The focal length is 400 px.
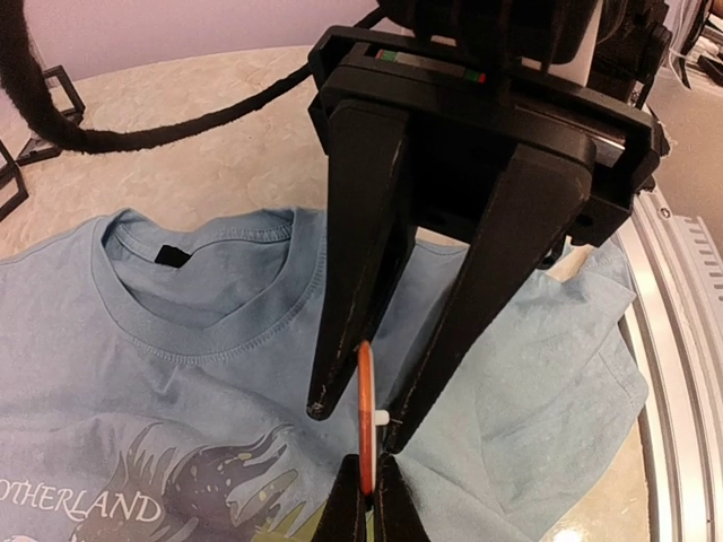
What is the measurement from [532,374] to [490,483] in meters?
0.061

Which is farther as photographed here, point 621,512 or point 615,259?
point 615,259

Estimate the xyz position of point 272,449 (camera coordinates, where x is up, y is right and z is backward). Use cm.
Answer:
(-8.6, -4.3, -17.6)

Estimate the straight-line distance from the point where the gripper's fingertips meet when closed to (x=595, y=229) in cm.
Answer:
9.5

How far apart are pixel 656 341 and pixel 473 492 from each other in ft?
0.505

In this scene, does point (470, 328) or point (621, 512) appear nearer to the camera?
point (470, 328)

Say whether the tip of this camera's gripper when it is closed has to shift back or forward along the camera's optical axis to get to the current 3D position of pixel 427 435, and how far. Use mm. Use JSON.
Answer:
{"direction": "forward", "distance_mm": 77}

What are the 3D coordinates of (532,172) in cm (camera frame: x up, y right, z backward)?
(2.2, 3.7, -8.0)

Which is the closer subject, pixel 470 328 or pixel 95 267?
pixel 470 328

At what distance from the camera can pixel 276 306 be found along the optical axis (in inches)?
8.57

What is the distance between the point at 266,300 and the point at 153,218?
4.97 inches

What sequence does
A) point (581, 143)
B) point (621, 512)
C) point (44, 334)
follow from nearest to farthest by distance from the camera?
point (581, 143) → point (621, 512) → point (44, 334)

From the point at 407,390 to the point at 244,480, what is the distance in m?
0.127

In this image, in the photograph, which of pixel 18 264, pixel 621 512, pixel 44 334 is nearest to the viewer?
pixel 621 512

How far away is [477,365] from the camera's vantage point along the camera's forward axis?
0.638ft

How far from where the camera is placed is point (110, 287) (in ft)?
0.744

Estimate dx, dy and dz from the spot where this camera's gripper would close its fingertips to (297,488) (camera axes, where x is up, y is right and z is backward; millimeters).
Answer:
(-49, -31, -70)

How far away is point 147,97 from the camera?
0.369 m

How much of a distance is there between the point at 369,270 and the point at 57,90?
0.607 m

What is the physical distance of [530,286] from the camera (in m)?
0.221

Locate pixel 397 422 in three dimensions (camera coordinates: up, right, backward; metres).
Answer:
(-0.035, 0.008, -0.089)

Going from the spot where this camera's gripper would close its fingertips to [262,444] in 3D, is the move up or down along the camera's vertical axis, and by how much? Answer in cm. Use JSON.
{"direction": "down", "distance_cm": 3.3}

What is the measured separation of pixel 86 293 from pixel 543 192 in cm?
27.1

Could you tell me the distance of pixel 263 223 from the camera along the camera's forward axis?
0.245 meters

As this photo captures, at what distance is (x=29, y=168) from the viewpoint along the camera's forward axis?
0.317 meters

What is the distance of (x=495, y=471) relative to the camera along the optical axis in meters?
0.170

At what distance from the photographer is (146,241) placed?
0.800 ft
